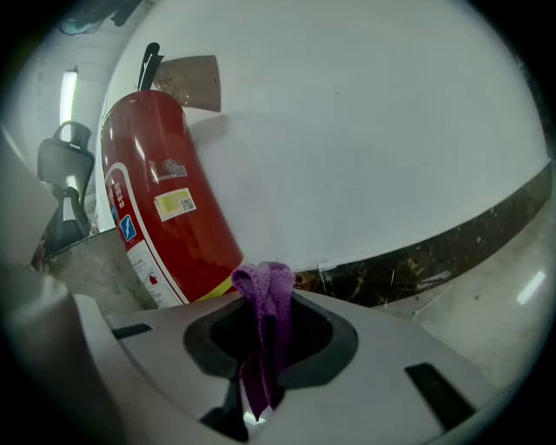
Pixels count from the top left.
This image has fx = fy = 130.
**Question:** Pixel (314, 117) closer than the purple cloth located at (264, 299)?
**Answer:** no

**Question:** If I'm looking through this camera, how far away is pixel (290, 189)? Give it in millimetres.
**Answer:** Roughly 155 mm from the viewpoint.

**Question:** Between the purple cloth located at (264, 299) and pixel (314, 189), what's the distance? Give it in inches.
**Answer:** ~4.8 in

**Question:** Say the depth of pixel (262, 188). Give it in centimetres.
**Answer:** It's 16.6 cm away.

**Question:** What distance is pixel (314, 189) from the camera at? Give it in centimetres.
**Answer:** I'd say 14.5 cm.

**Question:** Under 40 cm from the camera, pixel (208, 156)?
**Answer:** yes

